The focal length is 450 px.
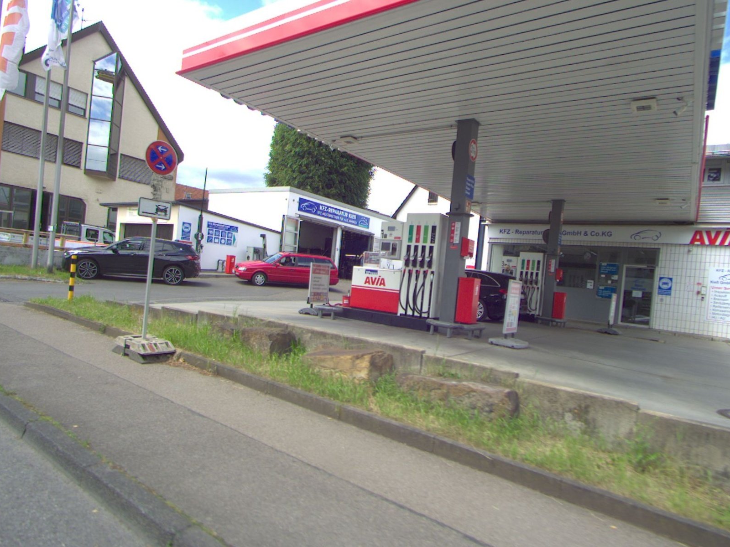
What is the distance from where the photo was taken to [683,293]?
15.3 meters

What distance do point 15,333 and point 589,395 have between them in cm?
763

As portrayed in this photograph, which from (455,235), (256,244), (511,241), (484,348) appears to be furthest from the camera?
(256,244)

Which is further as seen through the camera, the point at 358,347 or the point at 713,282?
the point at 713,282

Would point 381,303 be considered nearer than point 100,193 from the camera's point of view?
Yes

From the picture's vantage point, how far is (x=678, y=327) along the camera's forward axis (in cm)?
1529

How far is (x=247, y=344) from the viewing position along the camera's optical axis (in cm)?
567

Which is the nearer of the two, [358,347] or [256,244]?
[358,347]

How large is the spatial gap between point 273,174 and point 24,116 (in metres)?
18.7

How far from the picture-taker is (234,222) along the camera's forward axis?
22007mm

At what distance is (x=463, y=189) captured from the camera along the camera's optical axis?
27.5ft

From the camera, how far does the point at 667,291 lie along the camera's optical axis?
15574 mm

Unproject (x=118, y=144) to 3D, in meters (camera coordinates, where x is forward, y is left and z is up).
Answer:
(28.11, 15.05, 7.56)

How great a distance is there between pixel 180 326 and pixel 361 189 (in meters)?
33.6

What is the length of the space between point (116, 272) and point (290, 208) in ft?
35.1

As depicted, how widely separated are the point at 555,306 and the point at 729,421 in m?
10.0

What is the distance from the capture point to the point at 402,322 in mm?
8725

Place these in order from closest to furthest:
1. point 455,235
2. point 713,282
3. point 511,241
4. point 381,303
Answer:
point 455,235 → point 381,303 → point 713,282 → point 511,241

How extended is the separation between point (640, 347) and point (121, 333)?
1048 centimetres

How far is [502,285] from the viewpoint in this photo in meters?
12.4

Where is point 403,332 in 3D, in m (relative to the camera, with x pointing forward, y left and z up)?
(8.20, -0.71, -1.03)

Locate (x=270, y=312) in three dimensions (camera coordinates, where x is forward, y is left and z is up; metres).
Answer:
(10.40, 2.16, -0.86)

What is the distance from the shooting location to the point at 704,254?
1501 centimetres
